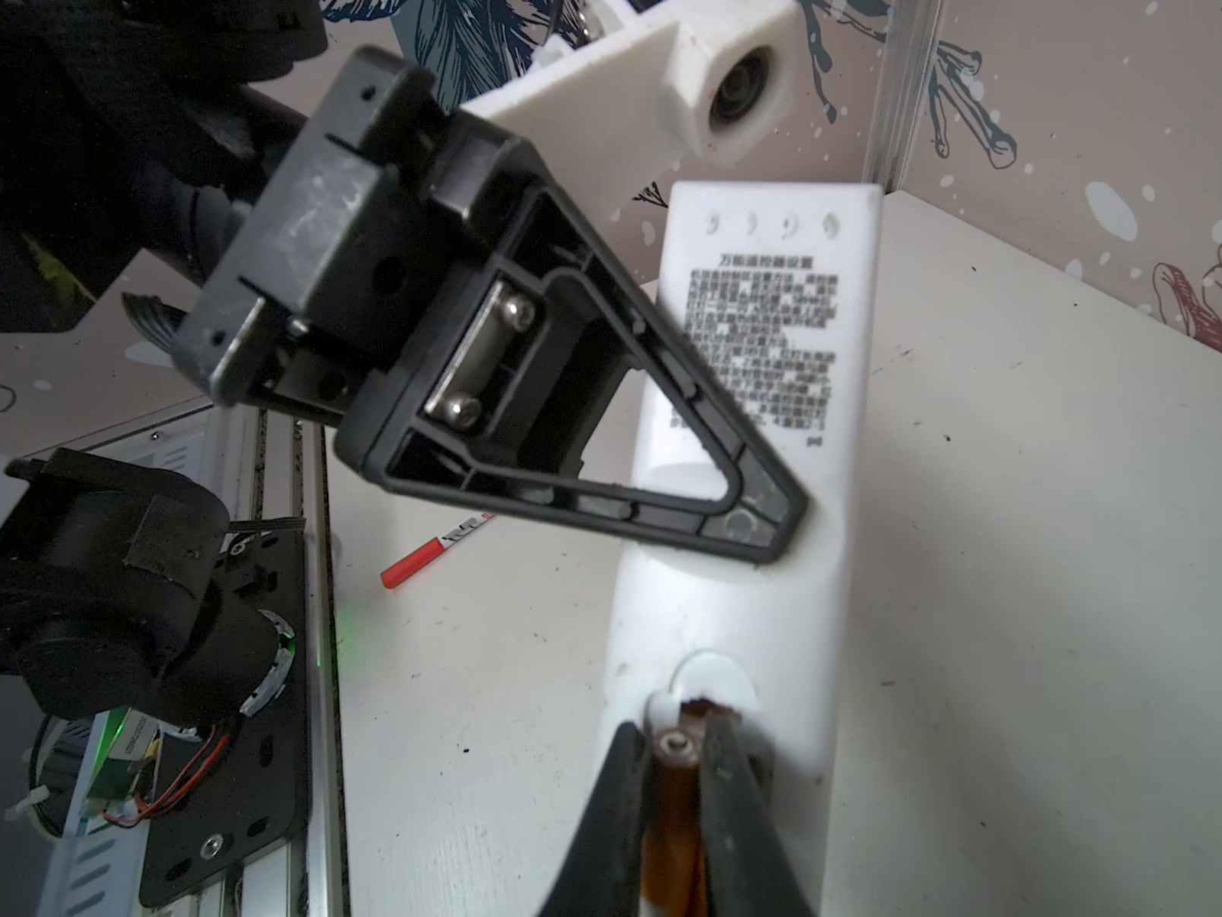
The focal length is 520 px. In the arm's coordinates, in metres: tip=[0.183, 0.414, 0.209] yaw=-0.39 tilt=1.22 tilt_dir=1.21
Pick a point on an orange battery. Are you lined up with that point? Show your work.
Orange battery: pixel (677, 801)
Spot straight below the gripper: (668, 744)
Gap right in the picture ≈ 0.002 m
Gap up in the picture ≈ -0.010 m
Picture right, in the arm's axes = (cos(yaw), sin(yaw)) = (cos(-0.39), sin(-0.39)) = (0.925, -0.380)
Picture up, in the arm's axes = (-sin(yaw), cos(yaw)) = (0.380, 0.925)
Move = gap right * picture right + gap up * picture up = 0.002 * (0.925, -0.380) + (-0.010) * (0.380, 0.925) = (-0.002, -0.010) m
Target = tip + move = (0.183, 0.414) + (-0.002, -0.010) = (0.181, 0.404) m
Length of the move = sqrt((-0.002)^2 + (-0.010)^2) = 0.010 m
Lined up (within 0.02 m)? 0.010 < 0.02, so yes
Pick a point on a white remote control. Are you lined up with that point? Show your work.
White remote control: pixel (777, 333)
Spot straight below the gripper: (668, 744)
Gap right in the picture ≈ 0.026 m
Gap up in the picture ≈ 0.063 m
Picture right, in the arm's axes = (cos(yaw), sin(yaw)) = (cos(-0.39), sin(-0.39)) = (0.925, -0.380)
Picture up, in the arm's axes = (-sin(yaw), cos(yaw)) = (0.380, 0.925)
Move = gap right * picture right + gap up * picture up = 0.026 * (0.925, -0.380) + 0.063 * (0.380, 0.925) = (0.048, 0.048) m
Target = tip + move = (0.183, 0.414) + (0.048, 0.048) = (0.231, 0.462) m
Length of the move = sqrt(0.048^2 + 0.048^2) = 0.068 m
Lined up (within 0.02 m)? 0.068 >= 0.02, so no
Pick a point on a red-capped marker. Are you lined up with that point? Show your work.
Red-capped marker: pixel (434, 552)
Spot straight below the gripper: (668, 744)
Gap right in the picture ≈ -0.179 m
Gap up in the picture ≈ 0.171 m
Picture right, in the arm's axes = (cos(yaw), sin(yaw)) = (cos(-0.39), sin(-0.39)) = (0.925, -0.380)
Picture up, in the arm's axes = (-sin(yaw), cos(yaw)) = (0.380, 0.925)
Move = gap right * picture right + gap up * picture up = -0.179 * (0.925, -0.380) + 0.171 * (0.380, 0.925) = (-0.101, 0.226) m
Target = tip + move = (0.183, 0.414) + (-0.101, 0.226) = (0.082, 0.640) m
Length of the move = sqrt((-0.101)^2 + 0.226^2) = 0.248 m
Lined up (within 0.02 m)? 0.248 >= 0.02, so no
